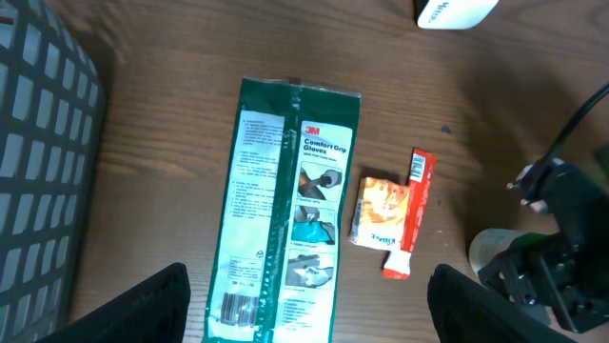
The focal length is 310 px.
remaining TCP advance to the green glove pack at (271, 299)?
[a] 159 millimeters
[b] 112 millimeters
a
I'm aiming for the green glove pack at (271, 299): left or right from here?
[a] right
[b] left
b
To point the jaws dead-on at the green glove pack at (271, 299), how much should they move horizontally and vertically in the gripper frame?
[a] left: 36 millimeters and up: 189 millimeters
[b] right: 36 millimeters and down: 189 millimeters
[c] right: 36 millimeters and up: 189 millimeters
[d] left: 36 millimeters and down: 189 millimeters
d
